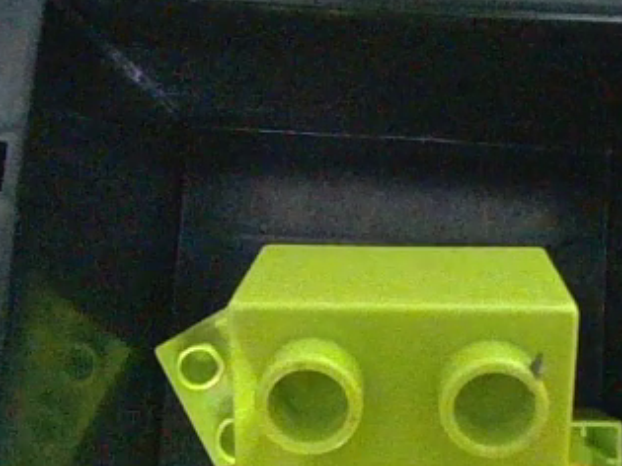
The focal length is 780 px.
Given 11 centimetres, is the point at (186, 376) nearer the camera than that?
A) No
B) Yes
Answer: A
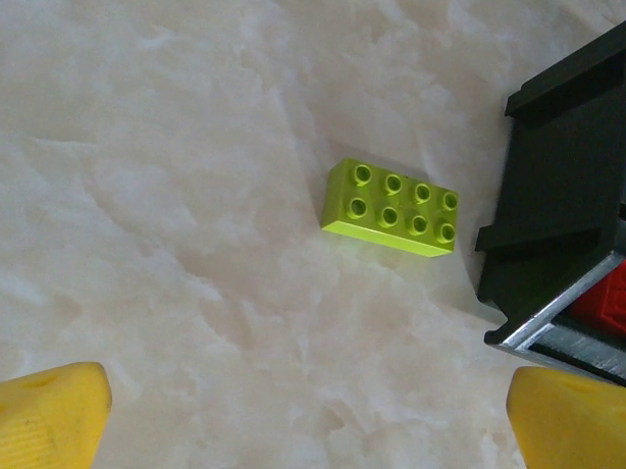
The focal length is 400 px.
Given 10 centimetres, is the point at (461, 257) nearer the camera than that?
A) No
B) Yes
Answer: A
